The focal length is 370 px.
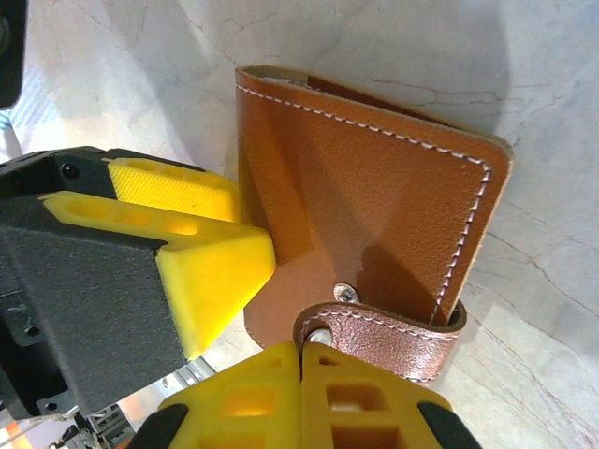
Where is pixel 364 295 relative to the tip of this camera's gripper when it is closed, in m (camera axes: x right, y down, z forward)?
(0.018, -0.016, 0.009)

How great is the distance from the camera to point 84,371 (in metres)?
0.10

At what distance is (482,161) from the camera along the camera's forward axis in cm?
7.0

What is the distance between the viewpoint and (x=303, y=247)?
0.11m

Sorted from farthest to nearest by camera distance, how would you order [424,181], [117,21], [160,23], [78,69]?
[78,69]
[117,21]
[160,23]
[424,181]

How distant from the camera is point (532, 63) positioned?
0.07 meters

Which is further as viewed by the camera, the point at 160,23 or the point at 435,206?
the point at 160,23

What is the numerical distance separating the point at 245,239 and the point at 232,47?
6.9 cm

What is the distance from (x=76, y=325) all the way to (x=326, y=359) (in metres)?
0.06

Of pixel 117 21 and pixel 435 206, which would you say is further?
pixel 117 21

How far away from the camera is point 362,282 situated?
0.330ft

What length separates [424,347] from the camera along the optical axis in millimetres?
90

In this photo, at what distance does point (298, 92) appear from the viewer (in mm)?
90

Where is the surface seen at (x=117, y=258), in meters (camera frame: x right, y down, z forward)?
(-0.042, 0.008, 0.087)

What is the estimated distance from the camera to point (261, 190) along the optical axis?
114 millimetres

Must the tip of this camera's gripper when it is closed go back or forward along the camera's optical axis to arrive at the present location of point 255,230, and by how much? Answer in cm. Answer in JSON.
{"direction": "forward", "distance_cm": 2.0}

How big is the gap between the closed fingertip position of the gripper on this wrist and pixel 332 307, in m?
0.02

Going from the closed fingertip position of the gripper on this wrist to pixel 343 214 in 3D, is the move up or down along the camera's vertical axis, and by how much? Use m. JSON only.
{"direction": "up", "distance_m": 0.038}

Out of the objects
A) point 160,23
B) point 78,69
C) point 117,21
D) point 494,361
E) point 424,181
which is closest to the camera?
point 424,181

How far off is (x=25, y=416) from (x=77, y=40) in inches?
8.50

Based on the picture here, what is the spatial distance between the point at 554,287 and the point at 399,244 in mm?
34

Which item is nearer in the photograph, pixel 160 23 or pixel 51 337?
pixel 51 337

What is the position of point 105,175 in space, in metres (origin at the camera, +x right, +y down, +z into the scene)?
(-0.070, -0.019, 0.135)

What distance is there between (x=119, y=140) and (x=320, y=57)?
0.592ft

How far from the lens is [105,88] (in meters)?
0.22

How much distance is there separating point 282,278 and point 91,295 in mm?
56

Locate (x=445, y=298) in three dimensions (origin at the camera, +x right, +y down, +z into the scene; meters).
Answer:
(0.035, 0.017, 0.086)
